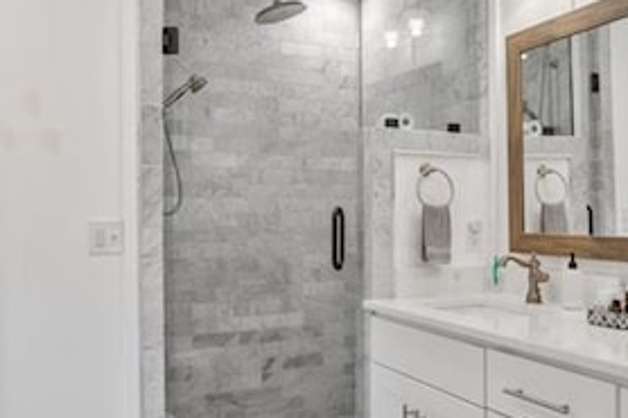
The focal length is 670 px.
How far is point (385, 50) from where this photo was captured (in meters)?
2.76

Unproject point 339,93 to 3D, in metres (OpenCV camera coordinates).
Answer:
(0.16, -0.64, 3.68)

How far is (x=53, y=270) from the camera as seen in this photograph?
8.36 ft

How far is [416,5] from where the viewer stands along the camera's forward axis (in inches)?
111

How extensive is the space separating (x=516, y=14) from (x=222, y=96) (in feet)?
5.40

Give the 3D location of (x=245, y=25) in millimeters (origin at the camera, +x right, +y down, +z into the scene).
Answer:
(-345, -973, 3604)

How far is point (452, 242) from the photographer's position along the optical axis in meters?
2.61

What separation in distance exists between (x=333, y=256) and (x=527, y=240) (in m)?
1.21

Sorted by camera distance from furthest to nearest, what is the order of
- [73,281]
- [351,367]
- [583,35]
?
[351,367] > [73,281] > [583,35]

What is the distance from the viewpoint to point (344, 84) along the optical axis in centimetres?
368

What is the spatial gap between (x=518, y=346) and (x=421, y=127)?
121 cm

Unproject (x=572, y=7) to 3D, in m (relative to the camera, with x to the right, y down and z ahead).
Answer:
(0.91, -0.70, 2.23)

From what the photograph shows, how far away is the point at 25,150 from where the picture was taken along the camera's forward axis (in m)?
2.51

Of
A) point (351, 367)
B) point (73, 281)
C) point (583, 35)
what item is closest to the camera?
point (583, 35)

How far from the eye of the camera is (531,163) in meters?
2.43

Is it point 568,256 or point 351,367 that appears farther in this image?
point 351,367

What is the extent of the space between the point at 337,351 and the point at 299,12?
183 cm

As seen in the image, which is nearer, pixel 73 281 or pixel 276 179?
pixel 73 281

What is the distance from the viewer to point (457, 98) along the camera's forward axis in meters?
2.71

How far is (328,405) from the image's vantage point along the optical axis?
11.5 feet

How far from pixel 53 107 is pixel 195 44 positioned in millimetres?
1143

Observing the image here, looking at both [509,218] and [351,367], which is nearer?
[509,218]

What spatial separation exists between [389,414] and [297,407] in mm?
1383
